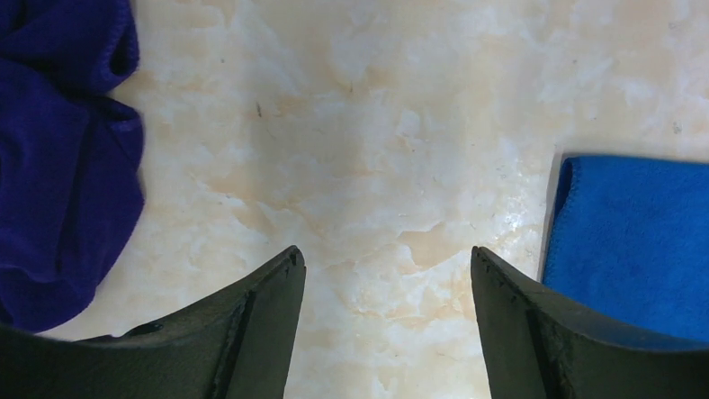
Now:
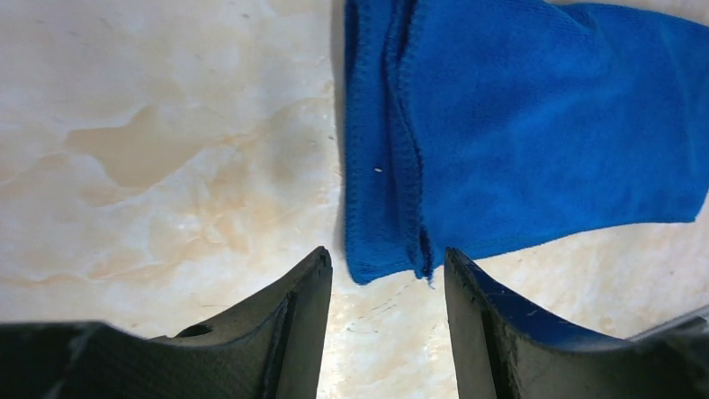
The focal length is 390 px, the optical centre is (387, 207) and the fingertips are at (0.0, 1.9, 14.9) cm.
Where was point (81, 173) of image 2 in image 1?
[400, 254]
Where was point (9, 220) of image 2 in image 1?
[362, 274]
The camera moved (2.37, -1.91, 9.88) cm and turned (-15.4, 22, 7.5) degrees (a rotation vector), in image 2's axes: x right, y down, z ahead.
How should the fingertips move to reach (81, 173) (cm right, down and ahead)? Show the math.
Same point in image 1: (400, 254)
Lens distortion: small
Without the rotation = (400, 254) rotated by (15.4, -22, -7.5) degrees = (243, 155)
Shift in x = 243 - 81 = 162 px
Pixels from centre = 243 - 387 = -144 px
Depth = (focal length * move right - pixels from centre * move ahead) / shift = (390 * 2.37 - (-144) * 9.88) / 162 = (924.3 - (-1422.72)) / 162 = 2347.02 / 162 = 14.5 cm
Right of the camera: about -11.6 cm
Down from the camera: about -1.3 cm
From the fingertips = (right, down, depth) - fingertips = (-11.6, -1.3, 14.5) - (0.0, 1.9, 14.9) = (-11.6, -3.2, -0.4) cm
Would closing now pinch that exact spot? no
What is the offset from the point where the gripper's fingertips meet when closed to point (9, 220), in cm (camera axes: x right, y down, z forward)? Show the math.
Same point in image 1: (362, 274)
Lens distortion: small
Without the rotation = (362, 274) rotated by (15.4, -22, -7.5) degrees = (203, 182)
Shift in x = 203 - 9 = 194 px
Pixels from centre = 203 - 387 = -184 px
Depth = (focal length * move right - pixels from centre * move ahead) / shift = (390 * 2.37 - (-184) * 9.88) / 194 = (924.3 - (-1817.92)) / 194 = 2742.22 / 194 = 14.1 cm
Right of the camera = (x - centre x) * depth / focal length = (9 - 387) * 14.1 / 390 = -13.7 cm
Down from the camera = (y - centre y) * depth / focal length = (220 - 207) * 14.1 / 390 = 0.5 cm
From the fingertips = (right, down, depth) - fingertips = (-13.7, 0.5, 14.1) - (0.0, 1.9, 14.9) = (-13.7, -1.4, -0.8) cm
Would closing now pinch that exact spot? no
